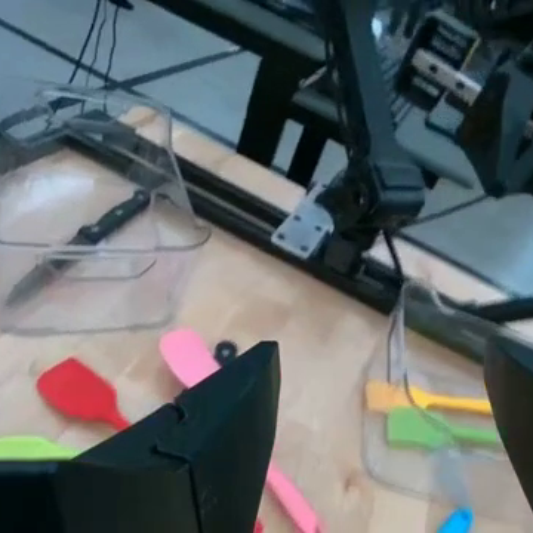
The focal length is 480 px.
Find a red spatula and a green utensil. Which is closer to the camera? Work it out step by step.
Red spatula: pixel (79, 393), depth ≈ 36.4 cm
Green utensil: pixel (22, 446), depth ≈ 31.6 cm
Compare the depths: 31.6 < 36.4
Closer to the camera: green utensil
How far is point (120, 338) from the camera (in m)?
0.419
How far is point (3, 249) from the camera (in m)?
0.324
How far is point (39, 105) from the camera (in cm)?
52.5
